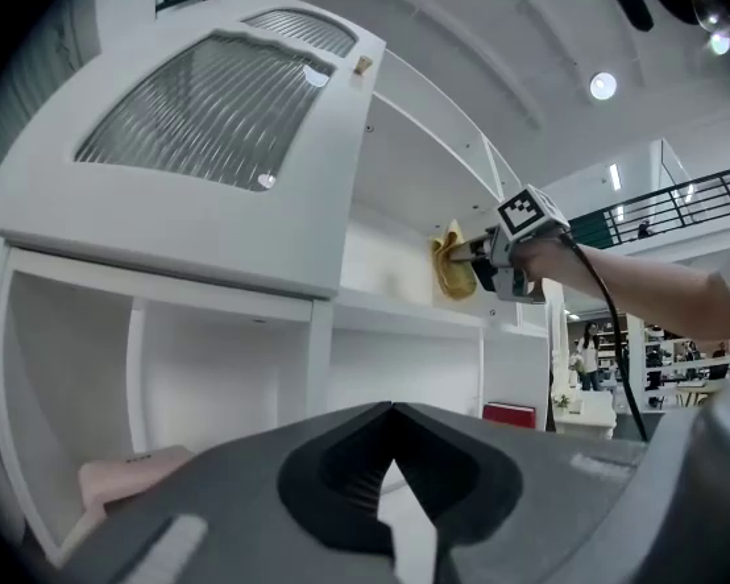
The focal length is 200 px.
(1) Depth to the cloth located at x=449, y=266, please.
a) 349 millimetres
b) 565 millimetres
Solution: a
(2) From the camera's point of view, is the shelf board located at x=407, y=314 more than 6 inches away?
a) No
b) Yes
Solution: b
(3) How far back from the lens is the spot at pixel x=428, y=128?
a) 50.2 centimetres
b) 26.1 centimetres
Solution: a
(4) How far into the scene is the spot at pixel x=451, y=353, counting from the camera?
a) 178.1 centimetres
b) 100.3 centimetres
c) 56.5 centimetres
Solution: c
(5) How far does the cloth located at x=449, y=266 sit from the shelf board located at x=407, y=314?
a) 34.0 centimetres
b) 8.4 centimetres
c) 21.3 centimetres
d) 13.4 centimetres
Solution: c
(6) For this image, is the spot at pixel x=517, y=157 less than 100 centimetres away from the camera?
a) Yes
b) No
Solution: b
